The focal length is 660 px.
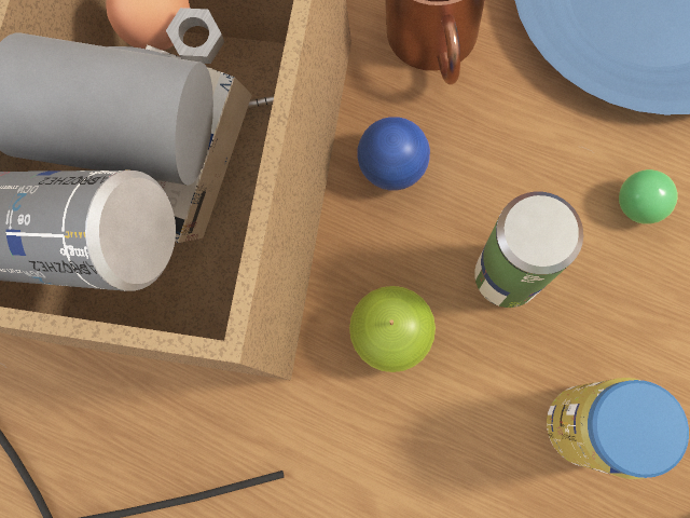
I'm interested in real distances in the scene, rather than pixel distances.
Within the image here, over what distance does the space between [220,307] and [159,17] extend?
22.1cm

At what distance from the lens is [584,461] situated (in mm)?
423

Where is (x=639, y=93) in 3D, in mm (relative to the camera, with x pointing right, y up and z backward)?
(245, 137, -537)

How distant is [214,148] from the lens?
482 millimetres

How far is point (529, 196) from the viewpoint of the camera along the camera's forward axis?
0.403 metres

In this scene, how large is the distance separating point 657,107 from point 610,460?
301 mm

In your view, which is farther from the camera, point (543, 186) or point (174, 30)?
point (543, 186)

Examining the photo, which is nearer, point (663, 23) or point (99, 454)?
point (99, 454)

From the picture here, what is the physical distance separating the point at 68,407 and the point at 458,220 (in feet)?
1.138

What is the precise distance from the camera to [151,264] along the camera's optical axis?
0.374 meters

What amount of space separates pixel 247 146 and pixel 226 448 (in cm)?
24.9

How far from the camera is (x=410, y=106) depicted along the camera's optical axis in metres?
0.569

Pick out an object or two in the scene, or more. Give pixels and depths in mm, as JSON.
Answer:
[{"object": "mug", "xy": [427, 29], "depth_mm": 515}, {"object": "can", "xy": [528, 248], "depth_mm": 395}, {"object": "ball", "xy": [648, 196], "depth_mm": 491}]

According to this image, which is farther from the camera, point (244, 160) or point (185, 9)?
point (244, 160)

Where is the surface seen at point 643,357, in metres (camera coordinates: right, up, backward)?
(0.232, -0.077, -0.504)

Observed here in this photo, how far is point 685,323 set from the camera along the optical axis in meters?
0.507

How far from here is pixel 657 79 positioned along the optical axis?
1.794 feet

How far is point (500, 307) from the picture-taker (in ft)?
1.713
